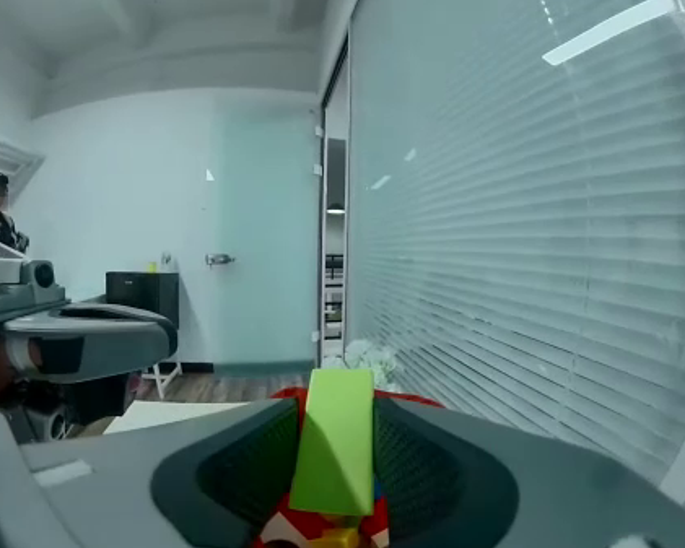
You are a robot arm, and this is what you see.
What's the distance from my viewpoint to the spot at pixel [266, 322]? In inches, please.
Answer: 76.3 in
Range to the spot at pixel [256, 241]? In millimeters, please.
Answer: 1847 mm
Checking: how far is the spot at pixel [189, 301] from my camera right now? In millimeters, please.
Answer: 1780 mm
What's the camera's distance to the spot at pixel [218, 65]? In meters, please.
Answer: 1.604 m
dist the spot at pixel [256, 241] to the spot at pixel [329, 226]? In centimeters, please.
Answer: 67.7 cm
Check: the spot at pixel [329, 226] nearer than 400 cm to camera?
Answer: yes
